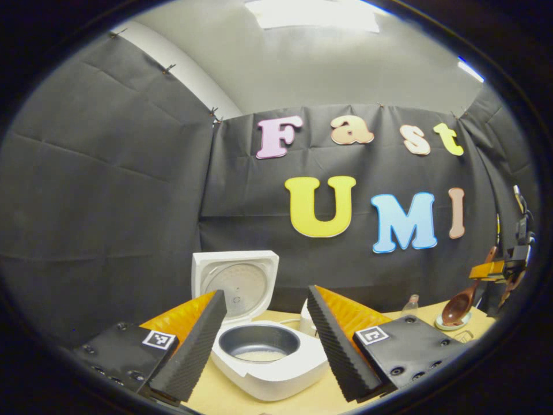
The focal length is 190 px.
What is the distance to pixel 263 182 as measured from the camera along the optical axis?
102.1cm

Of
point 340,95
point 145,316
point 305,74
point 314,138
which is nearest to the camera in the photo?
point 145,316

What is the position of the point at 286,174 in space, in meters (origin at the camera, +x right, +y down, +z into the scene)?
(0.054, -0.208, 1.001)

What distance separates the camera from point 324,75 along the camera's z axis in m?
1.847

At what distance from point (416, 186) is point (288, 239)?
0.766 meters

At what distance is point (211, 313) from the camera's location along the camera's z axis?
10.3 centimetres

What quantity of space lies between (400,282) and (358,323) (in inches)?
36.26

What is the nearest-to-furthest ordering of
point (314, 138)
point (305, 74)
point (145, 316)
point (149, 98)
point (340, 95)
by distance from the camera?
point (145, 316) < point (149, 98) < point (314, 138) < point (305, 74) < point (340, 95)

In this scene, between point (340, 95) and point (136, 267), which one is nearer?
point (136, 267)

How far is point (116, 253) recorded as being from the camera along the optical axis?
51.4cm

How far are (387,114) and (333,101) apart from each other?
5.954ft

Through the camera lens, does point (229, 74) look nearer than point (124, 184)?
No

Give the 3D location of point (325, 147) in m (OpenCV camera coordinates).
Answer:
(0.289, -0.390, 0.988)

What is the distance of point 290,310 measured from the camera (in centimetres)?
83.2

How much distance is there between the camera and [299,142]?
105.6cm

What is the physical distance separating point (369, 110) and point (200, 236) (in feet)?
4.717

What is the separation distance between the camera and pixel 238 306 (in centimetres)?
48.4

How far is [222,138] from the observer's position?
1241 mm

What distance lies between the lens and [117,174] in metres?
0.541

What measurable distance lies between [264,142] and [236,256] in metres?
0.932

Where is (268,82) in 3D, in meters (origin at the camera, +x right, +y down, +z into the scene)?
(-0.076, -2.163, 2.198)

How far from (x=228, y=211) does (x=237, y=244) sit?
219 millimetres

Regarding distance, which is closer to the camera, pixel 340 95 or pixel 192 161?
pixel 192 161
